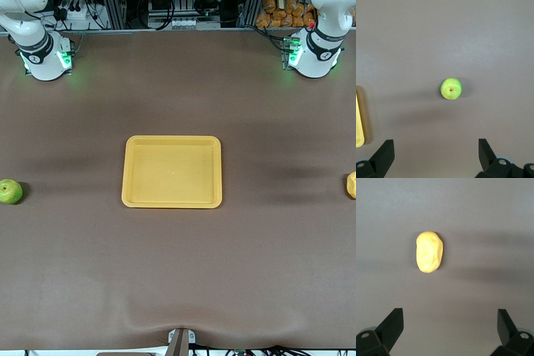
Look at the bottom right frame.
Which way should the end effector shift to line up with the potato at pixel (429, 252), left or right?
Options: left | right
left
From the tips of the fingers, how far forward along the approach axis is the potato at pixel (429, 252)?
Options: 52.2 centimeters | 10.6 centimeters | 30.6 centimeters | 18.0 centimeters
18.0 centimeters
